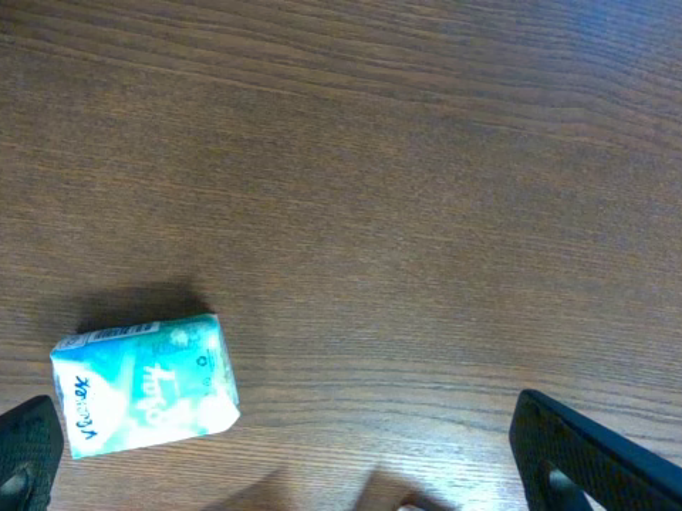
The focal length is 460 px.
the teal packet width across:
5.3 cm.
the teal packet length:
7.5 cm.
